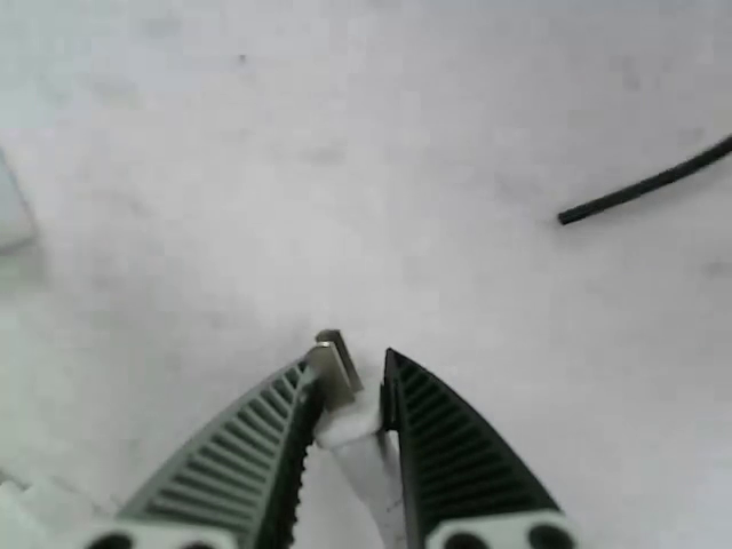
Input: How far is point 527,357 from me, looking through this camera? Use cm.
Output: ~14.6 centimeters
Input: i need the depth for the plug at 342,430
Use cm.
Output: ~11.8 centimeters
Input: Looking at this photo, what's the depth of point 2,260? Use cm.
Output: ~16.2 centimeters
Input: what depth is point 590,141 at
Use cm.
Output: ~13.0 centimeters
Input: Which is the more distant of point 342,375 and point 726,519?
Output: point 726,519
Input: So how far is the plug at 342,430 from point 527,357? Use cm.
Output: ~5.9 centimeters
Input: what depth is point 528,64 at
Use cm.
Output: ~12.8 centimeters
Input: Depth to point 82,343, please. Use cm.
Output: ~16.5 centimeters
